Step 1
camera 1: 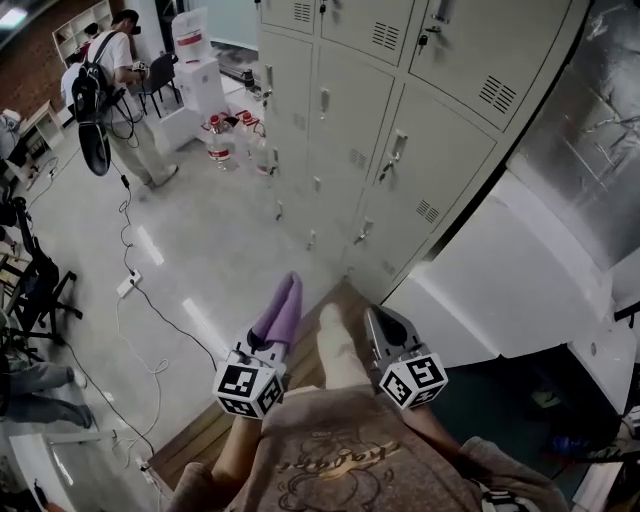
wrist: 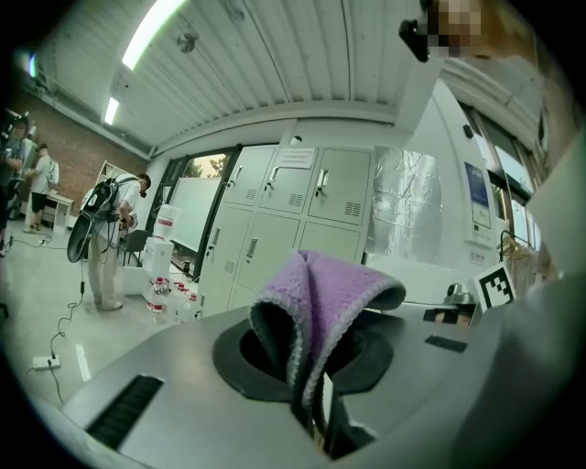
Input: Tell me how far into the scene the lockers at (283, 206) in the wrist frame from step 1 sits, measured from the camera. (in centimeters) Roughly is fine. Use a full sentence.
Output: Measured from the camera, the lockers at (283, 206) in the wrist frame from step 1 is 70 centimetres away.
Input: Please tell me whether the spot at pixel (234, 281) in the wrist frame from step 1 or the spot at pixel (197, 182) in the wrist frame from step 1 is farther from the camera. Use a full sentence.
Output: Out of the spot at pixel (234, 281) in the wrist frame from step 1 and the spot at pixel (197, 182) in the wrist frame from step 1, the one further from the camera is the spot at pixel (197, 182) in the wrist frame from step 1.
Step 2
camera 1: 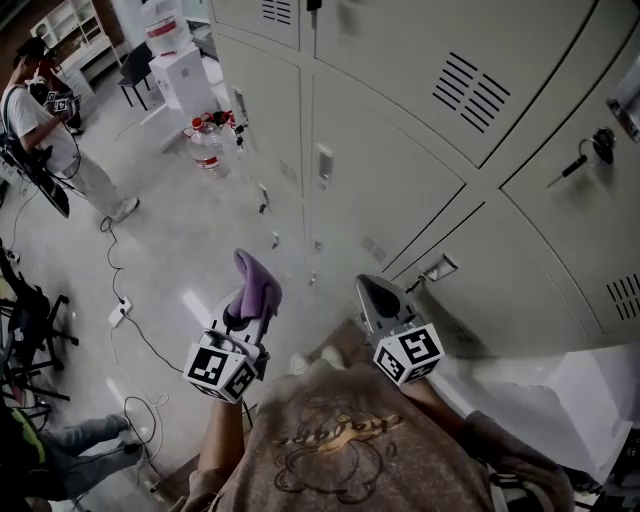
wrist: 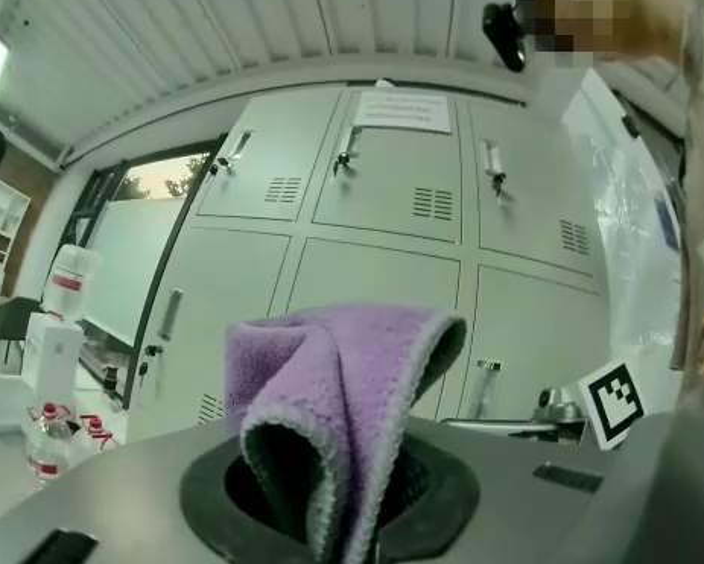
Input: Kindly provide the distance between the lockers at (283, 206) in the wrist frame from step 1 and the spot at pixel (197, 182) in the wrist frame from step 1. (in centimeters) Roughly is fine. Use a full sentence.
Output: The distance separating the lockers at (283, 206) in the wrist frame from step 1 and the spot at pixel (197, 182) in the wrist frame from step 1 is roughly 248 centimetres.
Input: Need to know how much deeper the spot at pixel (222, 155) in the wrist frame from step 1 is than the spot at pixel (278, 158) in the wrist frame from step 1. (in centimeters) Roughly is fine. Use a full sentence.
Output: Subtracting the depth of the spot at pixel (278, 158) in the wrist frame from step 1 from that of the spot at pixel (222, 155) in the wrist frame from step 1 gives 139 centimetres.
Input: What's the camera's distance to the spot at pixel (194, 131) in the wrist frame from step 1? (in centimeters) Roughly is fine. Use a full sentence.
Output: The picture puts the spot at pixel (194, 131) in the wrist frame from step 1 at a depth of 190 centimetres.
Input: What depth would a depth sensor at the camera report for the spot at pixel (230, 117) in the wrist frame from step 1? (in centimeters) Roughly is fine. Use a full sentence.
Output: The spot at pixel (230, 117) in the wrist frame from step 1 is at a depth of 162 centimetres.
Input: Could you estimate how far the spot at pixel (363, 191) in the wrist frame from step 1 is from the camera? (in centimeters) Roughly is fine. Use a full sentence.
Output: The distance between the lens and the spot at pixel (363, 191) in the wrist frame from step 1 is 60 centimetres.
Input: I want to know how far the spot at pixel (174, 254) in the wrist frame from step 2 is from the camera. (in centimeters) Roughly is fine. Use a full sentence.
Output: The depth of the spot at pixel (174, 254) in the wrist frame from step 2 is 42 centimetres.
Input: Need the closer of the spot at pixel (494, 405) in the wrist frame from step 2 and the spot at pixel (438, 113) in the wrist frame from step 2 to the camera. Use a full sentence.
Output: In the depth comparison of the spot at pixel (494, 405) in the wrist frame from step 2 and the spot at pixel (438, 113) in the wrist frame from step 2, the closer one is the spot at pixel (494, 405) in the wrist frame from step 2.
